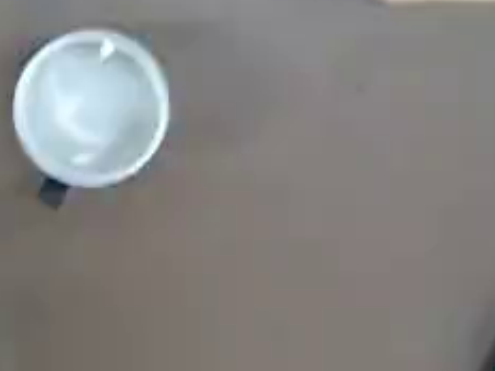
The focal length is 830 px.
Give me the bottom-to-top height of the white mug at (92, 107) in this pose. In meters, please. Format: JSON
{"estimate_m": 0.077}
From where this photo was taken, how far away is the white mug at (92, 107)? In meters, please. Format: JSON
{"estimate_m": 0.574}
